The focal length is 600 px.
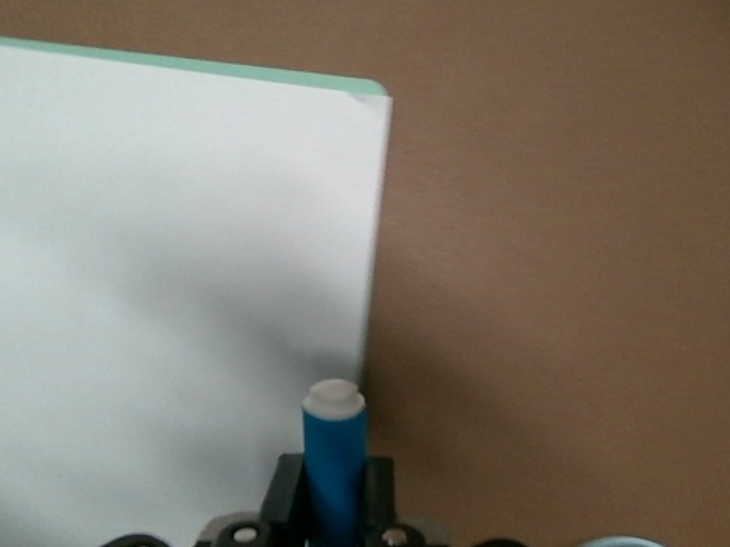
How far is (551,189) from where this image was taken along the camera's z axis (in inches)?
10.71

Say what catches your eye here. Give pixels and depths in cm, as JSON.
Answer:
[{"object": "blue marker", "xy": [334, 445], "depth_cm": 14.2}]

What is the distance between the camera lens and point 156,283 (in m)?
0.264

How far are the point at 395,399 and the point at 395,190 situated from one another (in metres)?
0.095

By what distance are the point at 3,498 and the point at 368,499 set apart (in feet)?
0.702

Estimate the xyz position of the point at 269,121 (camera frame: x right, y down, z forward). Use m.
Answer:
(-0.041, -0.067, 0.263)

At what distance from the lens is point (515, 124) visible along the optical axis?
0.269 meters

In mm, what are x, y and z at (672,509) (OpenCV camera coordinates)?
(149, 114, 284)

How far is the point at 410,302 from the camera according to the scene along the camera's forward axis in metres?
0.272

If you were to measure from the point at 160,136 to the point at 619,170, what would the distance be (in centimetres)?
20.7

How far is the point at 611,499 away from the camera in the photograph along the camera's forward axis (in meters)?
0.282

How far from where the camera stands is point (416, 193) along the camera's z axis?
26.9cm

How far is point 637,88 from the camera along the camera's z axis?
271mm

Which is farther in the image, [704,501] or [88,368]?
[704,501]

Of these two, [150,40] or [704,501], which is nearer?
[150,40]

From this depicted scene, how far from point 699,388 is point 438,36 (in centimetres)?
20.6

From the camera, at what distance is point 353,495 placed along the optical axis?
0.477ft
